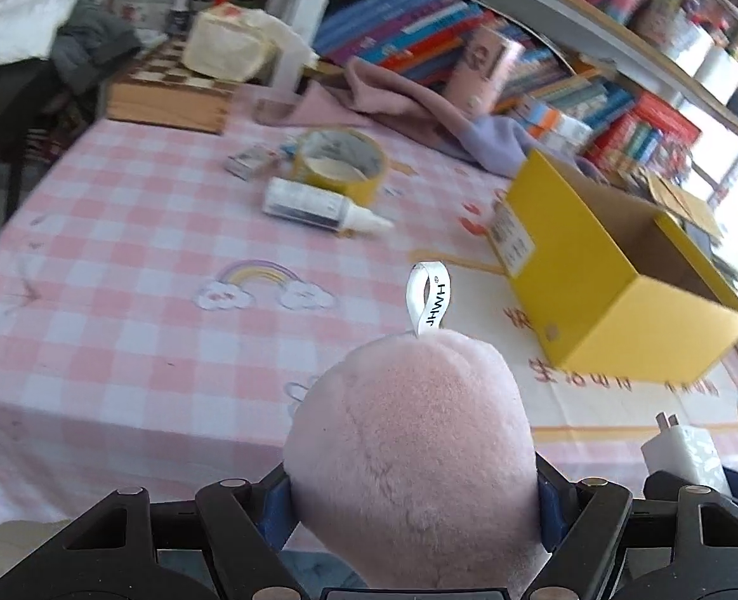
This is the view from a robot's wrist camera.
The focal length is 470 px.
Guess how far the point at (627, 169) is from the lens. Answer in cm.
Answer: Close to 98.1 centimeters.
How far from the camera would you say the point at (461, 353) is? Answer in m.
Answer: 0.120 meters.
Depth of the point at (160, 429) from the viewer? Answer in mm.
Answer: 239 millimeters, roughly.
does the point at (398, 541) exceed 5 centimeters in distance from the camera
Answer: yes
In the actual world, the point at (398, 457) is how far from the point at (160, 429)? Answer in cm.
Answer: About 18.6 centimeters, straight-line.
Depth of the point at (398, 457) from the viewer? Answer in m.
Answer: I'd estimate 0.104 meters.
